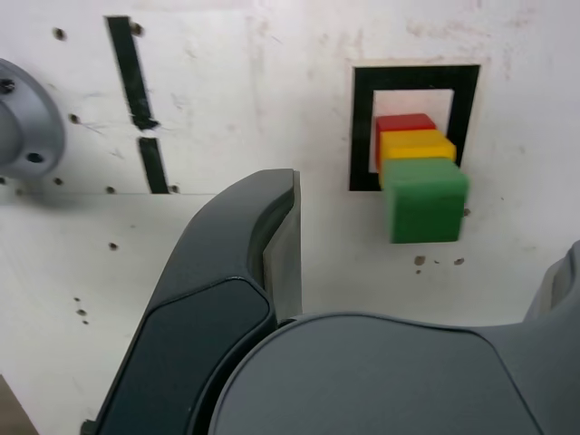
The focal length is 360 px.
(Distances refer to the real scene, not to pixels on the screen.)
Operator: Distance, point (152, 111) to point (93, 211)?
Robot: 12.8 cm
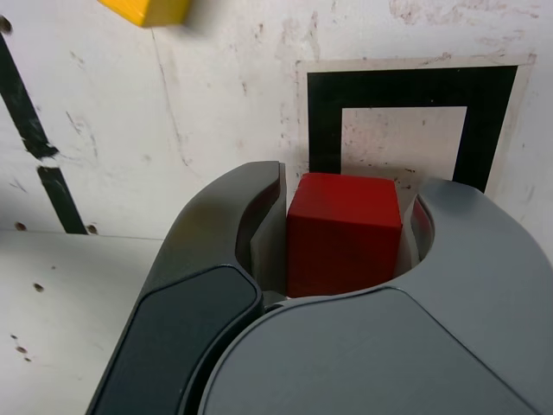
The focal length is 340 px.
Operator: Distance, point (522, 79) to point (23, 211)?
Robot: 32.8 cm
